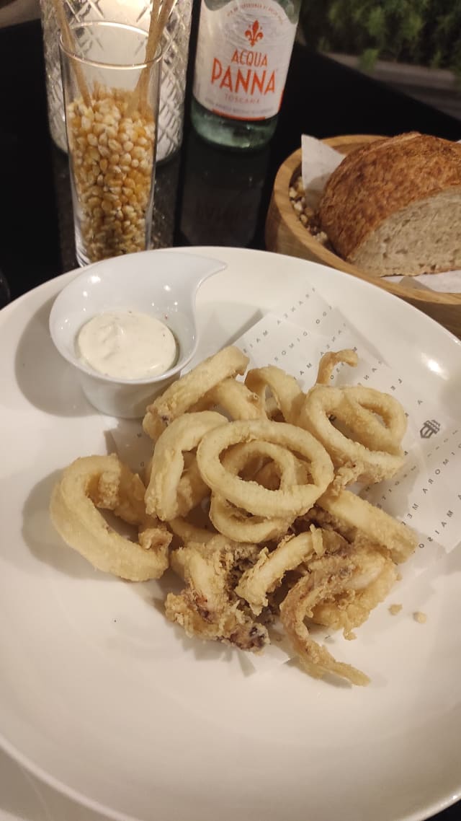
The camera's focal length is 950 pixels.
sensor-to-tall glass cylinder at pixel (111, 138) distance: 50.2 centimeters
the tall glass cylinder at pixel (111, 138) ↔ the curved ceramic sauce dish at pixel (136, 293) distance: 8.3 centimeters
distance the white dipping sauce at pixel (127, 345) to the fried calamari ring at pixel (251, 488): 10.5 centimeters
